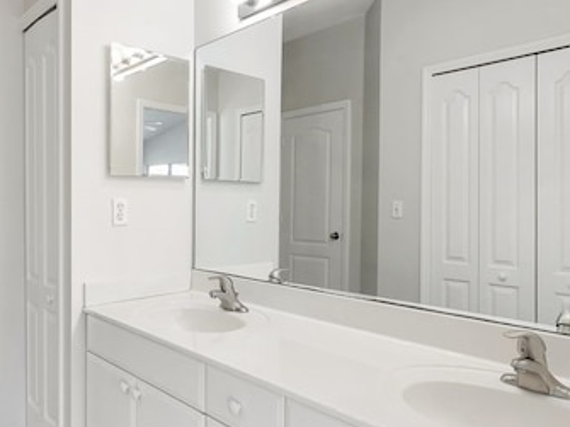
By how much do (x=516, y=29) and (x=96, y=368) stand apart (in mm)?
1713

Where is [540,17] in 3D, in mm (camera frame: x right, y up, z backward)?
(615, 481, -1243)

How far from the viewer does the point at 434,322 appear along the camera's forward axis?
138cm

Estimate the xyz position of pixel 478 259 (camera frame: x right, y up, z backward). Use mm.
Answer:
(512, -125, -1344)

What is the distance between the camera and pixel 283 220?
72.4 inches

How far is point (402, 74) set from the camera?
149 cm

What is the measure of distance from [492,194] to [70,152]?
4.67 ft

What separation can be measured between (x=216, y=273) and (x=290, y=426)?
1.08 metres

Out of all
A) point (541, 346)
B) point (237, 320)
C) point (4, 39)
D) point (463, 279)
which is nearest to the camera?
point (541, 346)

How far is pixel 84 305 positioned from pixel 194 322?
436mm

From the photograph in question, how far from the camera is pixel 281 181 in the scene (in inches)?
72.3

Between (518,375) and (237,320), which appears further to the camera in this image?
(237,320)

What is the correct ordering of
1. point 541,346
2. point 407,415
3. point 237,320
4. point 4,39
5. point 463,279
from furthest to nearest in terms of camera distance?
1. point 4,39
2. point 237,320
3. point 463,279
4. point 541,346
5. point 407,415

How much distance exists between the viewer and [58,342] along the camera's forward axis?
5.76ft

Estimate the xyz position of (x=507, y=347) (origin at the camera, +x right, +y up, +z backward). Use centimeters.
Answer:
(55, -34, -125)

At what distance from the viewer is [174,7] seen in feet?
6.79

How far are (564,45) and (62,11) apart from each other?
1.64m

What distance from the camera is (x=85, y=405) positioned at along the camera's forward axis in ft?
5.74

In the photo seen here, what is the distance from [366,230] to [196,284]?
2.98 feet

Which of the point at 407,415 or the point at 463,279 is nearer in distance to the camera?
the point at 407,415

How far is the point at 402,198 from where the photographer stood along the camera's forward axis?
1.49 metres

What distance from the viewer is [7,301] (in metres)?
2.06

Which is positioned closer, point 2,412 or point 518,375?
point 518,375
